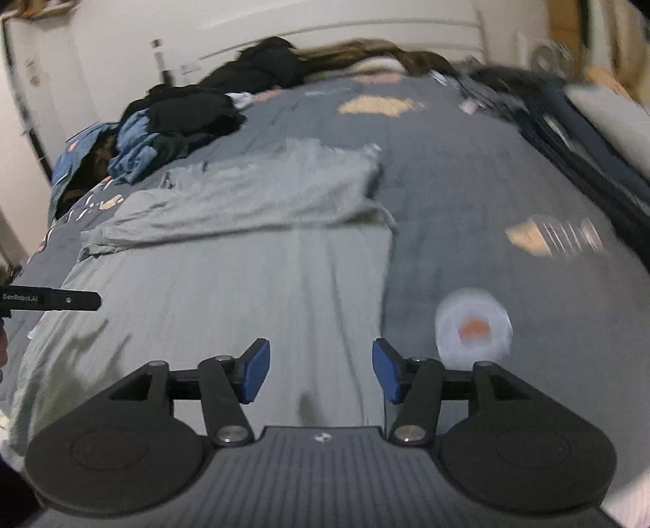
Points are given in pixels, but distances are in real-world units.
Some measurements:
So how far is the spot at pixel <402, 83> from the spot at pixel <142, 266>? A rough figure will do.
105 cm

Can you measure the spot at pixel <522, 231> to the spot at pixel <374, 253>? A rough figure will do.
17 cm

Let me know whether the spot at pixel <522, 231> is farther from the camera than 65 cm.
no

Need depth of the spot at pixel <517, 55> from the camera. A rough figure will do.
117 cm

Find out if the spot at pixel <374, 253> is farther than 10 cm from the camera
yes

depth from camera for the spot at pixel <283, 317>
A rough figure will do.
24 cm

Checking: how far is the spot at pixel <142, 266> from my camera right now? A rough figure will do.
34 cm

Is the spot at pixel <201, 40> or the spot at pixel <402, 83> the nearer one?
the spot at pixel <402, 83>

